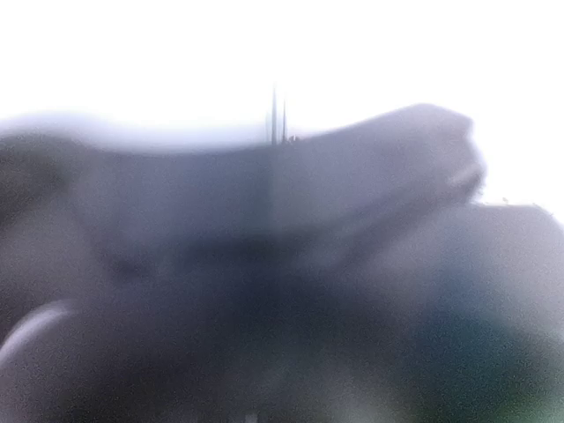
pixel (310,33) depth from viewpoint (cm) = 42.5
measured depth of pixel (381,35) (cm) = 39.1
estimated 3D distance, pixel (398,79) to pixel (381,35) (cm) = 7.6
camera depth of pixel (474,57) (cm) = 35.3
